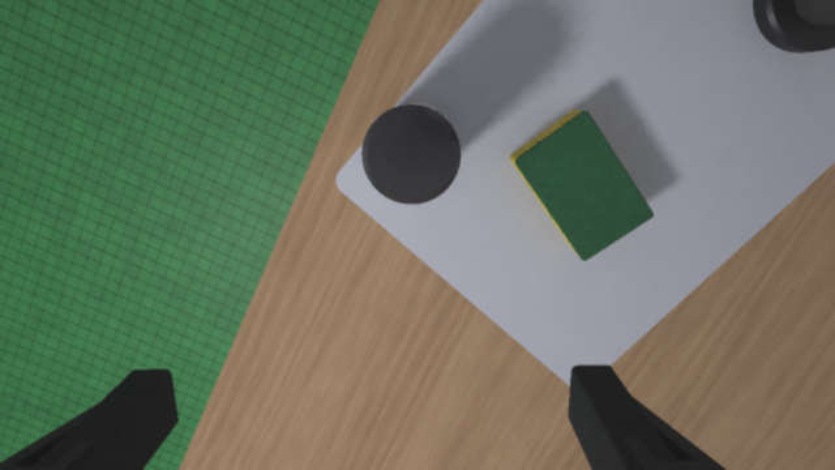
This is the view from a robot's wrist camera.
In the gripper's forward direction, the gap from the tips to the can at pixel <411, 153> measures 25.6 cm.
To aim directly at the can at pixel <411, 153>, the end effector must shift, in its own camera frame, up.
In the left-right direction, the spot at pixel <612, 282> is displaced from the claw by 18.9 cm right.
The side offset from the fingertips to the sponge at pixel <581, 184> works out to 14.1 cm right.
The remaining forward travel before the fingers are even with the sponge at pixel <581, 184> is 33.6 cm.
